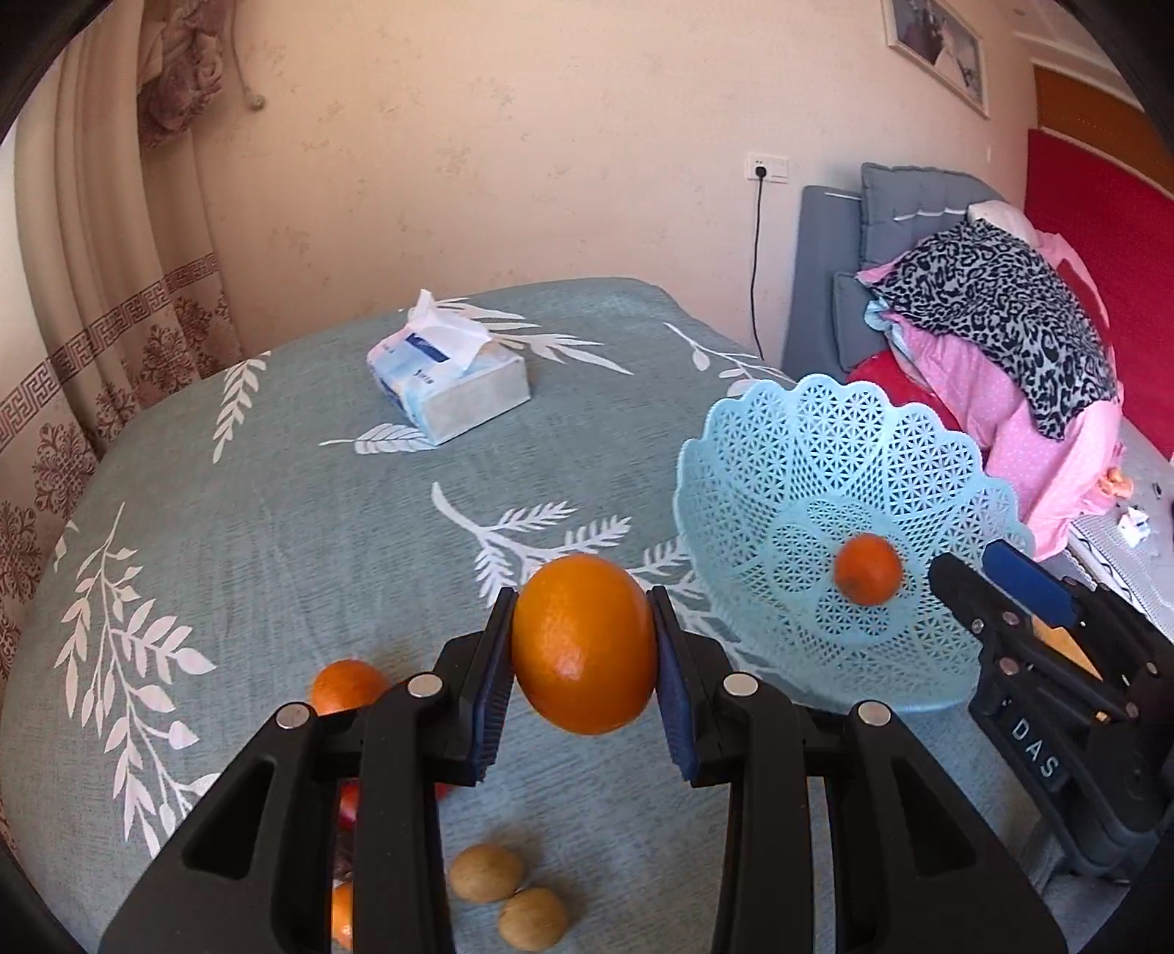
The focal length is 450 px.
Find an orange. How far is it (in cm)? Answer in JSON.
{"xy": [585, 641], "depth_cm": 9.1}
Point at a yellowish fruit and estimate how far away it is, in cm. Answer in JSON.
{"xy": [491, 862], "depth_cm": 11.9}
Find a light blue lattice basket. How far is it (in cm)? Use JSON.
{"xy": [784, 475], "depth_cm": 26.9}
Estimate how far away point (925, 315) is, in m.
0.975
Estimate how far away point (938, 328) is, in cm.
92.9
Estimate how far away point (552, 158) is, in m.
0.895
